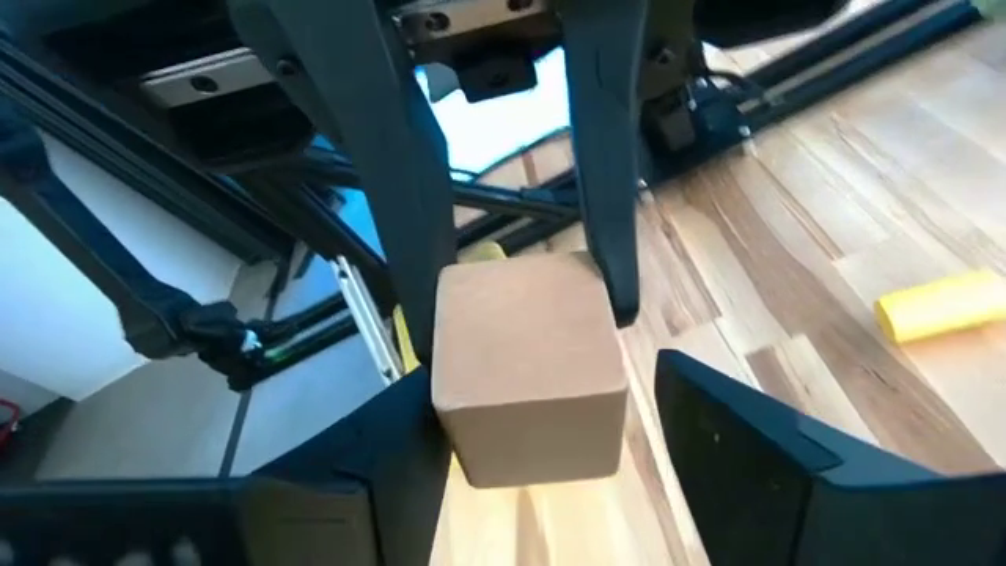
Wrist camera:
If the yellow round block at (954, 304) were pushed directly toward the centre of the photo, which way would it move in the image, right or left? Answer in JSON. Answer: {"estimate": "left"}
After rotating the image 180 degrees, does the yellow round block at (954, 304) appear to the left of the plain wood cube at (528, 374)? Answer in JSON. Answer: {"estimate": "yes"}
